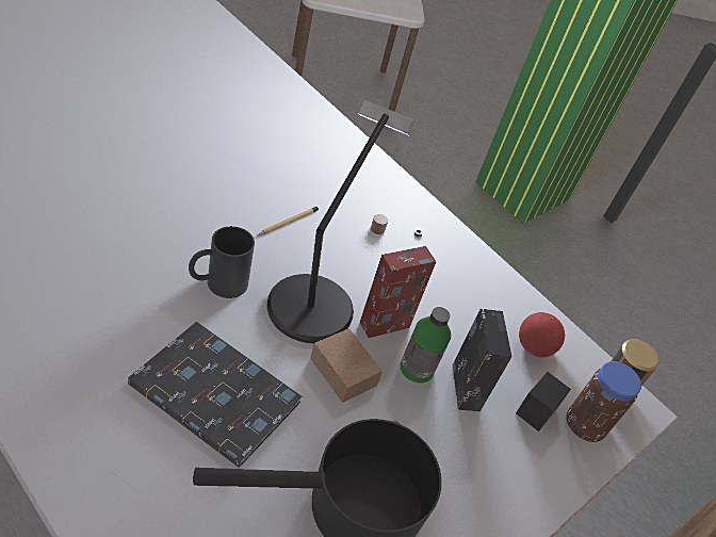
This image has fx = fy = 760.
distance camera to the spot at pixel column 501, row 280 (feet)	4.9
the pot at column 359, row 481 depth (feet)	3.7
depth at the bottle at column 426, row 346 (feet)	4.0
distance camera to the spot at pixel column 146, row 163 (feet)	5.0
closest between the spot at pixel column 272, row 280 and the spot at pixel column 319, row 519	spot at pixel column 319, row 519
